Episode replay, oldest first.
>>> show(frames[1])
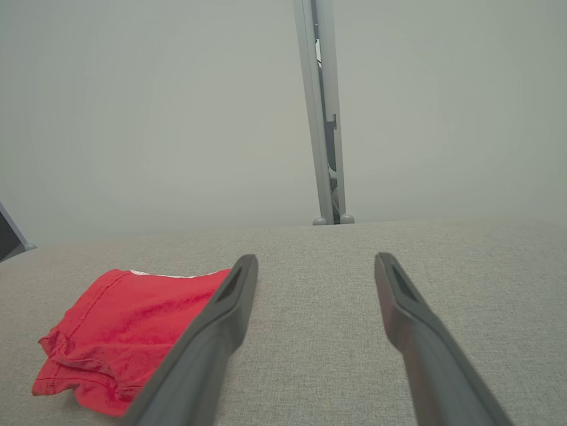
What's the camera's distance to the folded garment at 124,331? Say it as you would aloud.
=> Twenty-seven centimetres
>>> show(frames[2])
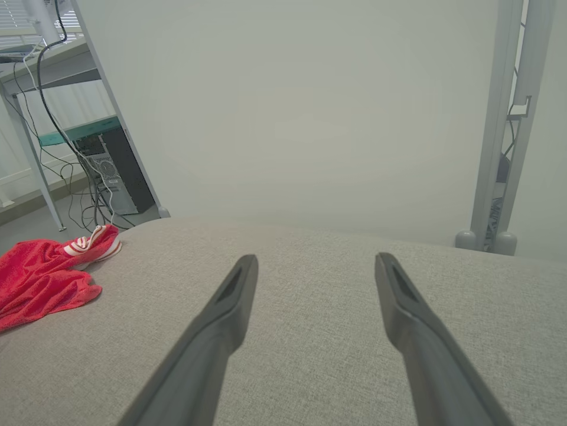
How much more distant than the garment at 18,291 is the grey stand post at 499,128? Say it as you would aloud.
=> Ten centimetres
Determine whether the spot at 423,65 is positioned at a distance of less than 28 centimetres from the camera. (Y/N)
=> N
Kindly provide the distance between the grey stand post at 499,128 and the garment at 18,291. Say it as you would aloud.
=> Seventy-seven centimetres
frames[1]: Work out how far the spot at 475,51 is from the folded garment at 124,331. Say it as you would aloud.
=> Seventy-six centimetres
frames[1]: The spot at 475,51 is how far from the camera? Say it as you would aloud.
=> Fifty-eight centimetres
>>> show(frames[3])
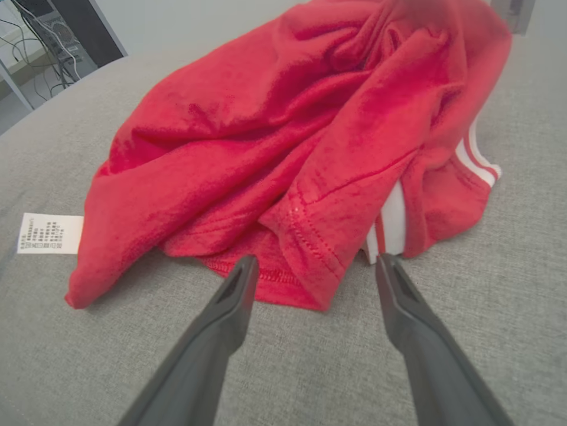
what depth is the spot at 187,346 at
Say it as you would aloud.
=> Seven centimetres
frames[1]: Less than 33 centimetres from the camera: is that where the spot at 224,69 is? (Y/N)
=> N
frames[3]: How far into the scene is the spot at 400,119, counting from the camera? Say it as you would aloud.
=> Eleven centimetres
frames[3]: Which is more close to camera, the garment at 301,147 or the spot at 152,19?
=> The garment at 301,147
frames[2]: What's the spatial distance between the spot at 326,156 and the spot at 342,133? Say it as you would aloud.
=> Seven centimetres
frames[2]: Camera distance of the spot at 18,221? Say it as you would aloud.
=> One hundred ninety-eight centimetres
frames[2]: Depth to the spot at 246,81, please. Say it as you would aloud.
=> Sixty-nine centimetres
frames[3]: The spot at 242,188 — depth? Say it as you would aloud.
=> Sixteen centimetres
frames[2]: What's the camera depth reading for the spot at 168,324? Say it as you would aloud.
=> Thirty-one centimetres
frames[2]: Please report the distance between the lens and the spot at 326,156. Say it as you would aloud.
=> Sixty-eight centimetres
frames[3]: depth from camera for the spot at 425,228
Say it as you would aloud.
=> Thirteen centimetres
